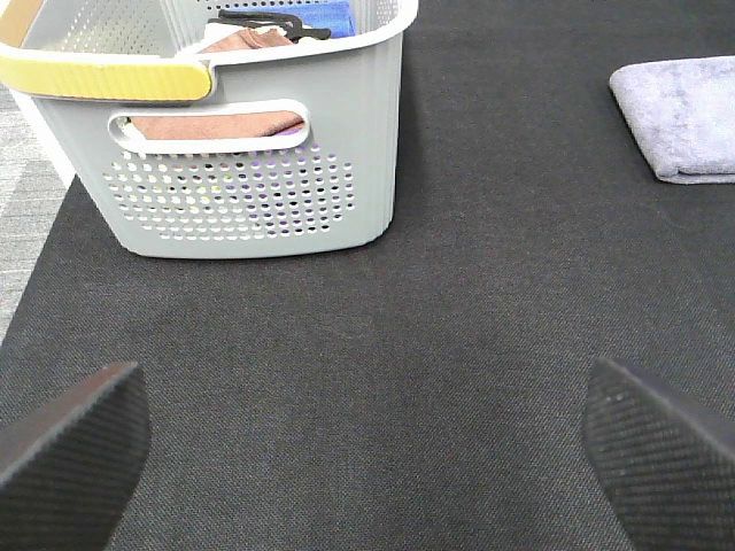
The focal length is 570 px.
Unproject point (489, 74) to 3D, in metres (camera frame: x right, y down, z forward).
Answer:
(0.130, -0.184, 0.593)

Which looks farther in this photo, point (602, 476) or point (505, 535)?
point (505, 535)

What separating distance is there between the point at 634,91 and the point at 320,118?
13.33 inches

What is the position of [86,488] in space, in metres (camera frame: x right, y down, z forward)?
(-0.044, 0.038, 0.091)

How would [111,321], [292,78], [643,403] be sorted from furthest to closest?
[111,321]
[292,78]
[643,403]

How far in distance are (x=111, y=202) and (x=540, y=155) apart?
35.5cm

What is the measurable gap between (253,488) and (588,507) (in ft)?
0.633

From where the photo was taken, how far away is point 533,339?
0.393 metres

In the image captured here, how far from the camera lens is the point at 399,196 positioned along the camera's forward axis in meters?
0.485

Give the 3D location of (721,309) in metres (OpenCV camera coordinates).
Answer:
(0.251, 0.042, 0.403)

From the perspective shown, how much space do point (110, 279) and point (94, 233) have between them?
5.7cm

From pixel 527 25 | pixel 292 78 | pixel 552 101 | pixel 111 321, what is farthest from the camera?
pixel 527 25

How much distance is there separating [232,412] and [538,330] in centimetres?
21.4

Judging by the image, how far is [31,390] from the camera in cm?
38.3

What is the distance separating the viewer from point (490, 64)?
0.604 m

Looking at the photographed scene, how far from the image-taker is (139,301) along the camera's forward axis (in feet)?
1.399

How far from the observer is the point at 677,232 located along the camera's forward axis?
449 millimetres

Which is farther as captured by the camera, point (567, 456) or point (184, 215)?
point (184, 215)

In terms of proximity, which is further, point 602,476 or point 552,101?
point 552,101

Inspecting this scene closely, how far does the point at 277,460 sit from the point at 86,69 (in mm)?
244

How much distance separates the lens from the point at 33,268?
0.461m

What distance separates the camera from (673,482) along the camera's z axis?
0.291ft

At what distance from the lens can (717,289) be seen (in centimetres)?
41.4
